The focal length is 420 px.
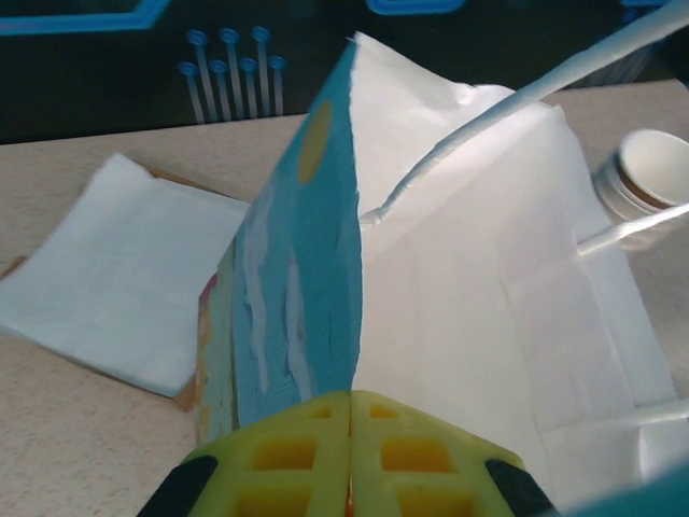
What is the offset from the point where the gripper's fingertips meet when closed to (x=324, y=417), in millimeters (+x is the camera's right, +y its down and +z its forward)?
(-5, -4, -15)

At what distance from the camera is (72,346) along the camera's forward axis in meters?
0.370

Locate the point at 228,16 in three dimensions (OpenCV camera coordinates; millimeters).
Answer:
(-132, -276, 476)

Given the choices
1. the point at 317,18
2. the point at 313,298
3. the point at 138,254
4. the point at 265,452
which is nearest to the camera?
the point at 265,452

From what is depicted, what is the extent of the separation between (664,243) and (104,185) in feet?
2.309

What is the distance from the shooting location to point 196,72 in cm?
52.2

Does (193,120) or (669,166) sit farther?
(193,120)

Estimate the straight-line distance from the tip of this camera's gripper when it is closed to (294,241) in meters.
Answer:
0.064

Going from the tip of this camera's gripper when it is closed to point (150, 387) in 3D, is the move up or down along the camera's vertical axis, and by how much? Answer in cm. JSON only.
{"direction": "down", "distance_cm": 7.8}

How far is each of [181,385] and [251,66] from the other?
1.300ft

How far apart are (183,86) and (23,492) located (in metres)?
0.461

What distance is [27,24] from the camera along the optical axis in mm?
433

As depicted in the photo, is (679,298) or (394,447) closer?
(394,447)

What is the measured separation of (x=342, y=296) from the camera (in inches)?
4.27

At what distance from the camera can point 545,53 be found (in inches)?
24.78

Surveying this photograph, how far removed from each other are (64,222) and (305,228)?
41.0cm

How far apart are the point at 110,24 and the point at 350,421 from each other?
536 mm

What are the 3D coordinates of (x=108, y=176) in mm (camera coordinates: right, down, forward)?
(-259, -89, 455)

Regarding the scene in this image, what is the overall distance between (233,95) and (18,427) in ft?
1.447

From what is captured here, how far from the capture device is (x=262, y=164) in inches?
22.08

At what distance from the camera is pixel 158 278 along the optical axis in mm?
416

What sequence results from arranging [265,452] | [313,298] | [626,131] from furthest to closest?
[626,131], [313,298], [265,452]

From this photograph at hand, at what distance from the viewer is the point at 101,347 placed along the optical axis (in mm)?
375

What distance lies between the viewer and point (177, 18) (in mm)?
463

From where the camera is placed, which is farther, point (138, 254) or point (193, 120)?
point (193, 120)

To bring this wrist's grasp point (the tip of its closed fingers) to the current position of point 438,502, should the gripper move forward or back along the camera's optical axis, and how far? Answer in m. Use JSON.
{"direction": "back", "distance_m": 0.035}

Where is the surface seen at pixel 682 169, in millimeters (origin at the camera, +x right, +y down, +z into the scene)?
(314, -82, 386)
